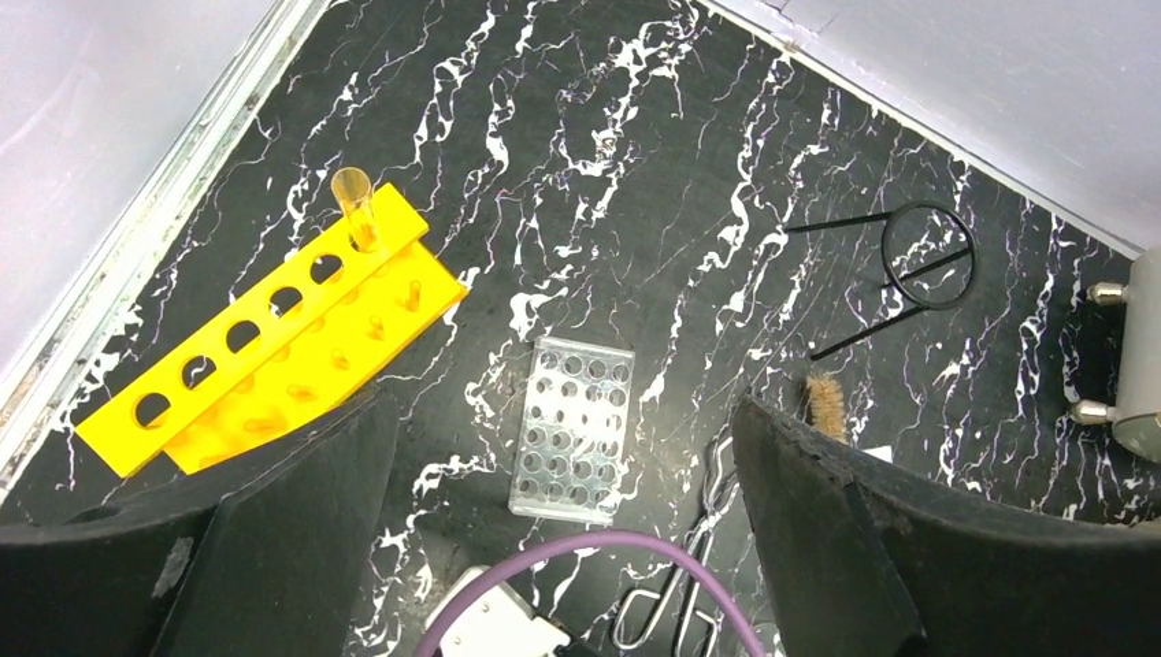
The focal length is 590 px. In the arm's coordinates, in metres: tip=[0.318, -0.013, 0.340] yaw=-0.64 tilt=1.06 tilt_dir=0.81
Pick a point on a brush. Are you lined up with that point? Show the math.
Brush: at (824, 390)
Where the gripper would land if lowered straight down: (476, 427)
Offset right in the image ~ 0.291 m
Offset up in the image ~ 0.032 m
Image right, in the arm's axes = (cos(yaw), sin(yaw)) = (cos(-0.64), sin(-0.64)) = (0.802, -0.597)
Image up, in the arm's axes = (-sin(yaw), cos(yaw)) = (0.597, 0.802)
Move = offset right * image right + offset up * image up = 0.291 * (0.802, -0.597) + 0.032 * (0.597, 0.802) = (0.252, -0.148) m
Target = tip + move = (0.318, -0.013) + (0.252, -0.148) = (0.570, -0.161) m
Distance to move = sqrt(0.252**2 + (-0.148)**2) = 0.292 m
Lined up (within 0.02 m)? 0.292 >= 0.02, so no
